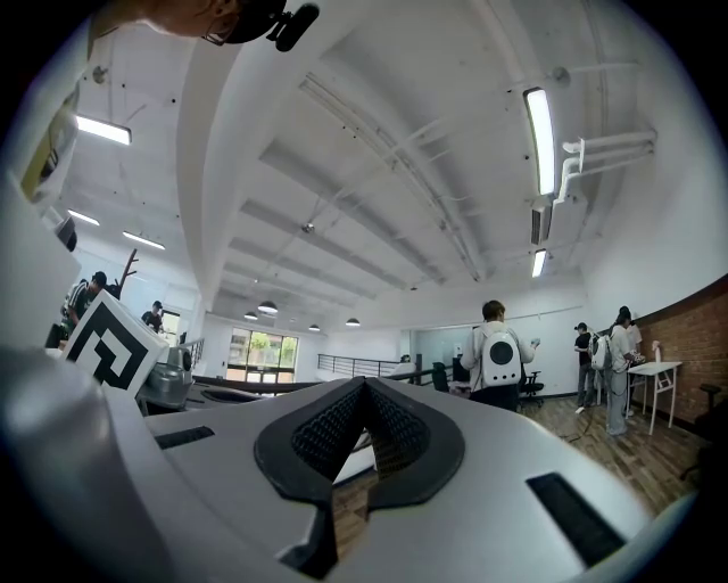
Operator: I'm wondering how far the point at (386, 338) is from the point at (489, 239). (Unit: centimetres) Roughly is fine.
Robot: That's roughly 423 cm.
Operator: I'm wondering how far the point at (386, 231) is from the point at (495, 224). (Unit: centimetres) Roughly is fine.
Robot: That's roughly 208 cm.
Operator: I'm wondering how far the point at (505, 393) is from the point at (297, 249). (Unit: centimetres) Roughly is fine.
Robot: That's roughly 444 cm.
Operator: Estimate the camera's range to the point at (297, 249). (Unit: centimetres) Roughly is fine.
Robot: Its depth is about 392 cm.
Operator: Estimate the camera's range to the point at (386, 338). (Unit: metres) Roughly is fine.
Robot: I'd estimate 5.73 m.
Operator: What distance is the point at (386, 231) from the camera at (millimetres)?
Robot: 3260 mm, roughly.
